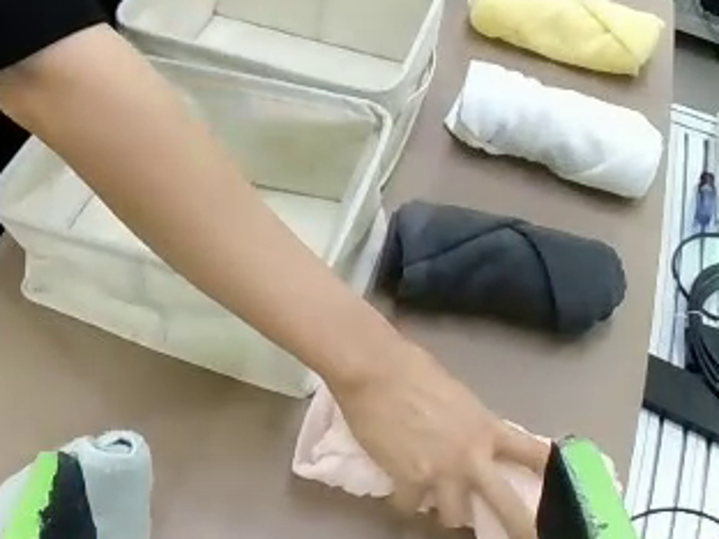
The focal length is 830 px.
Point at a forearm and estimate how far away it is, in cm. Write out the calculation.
Location: (91, 95)
Endpoints: (41, 53), (374, 365)
Apparent size = sqrt((374 - 41)**2 + (365 - 53)**2) = 456 px
Physical size ~ 27.4 cm
Distance from the camera = focal length * physical size / apparent size = 830 * 27.4 / 456 = 49.9 cm
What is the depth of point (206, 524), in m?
0.594
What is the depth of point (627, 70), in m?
0.908
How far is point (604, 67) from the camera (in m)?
0.920
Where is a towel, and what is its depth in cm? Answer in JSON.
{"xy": [602, 146], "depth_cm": 77.3}
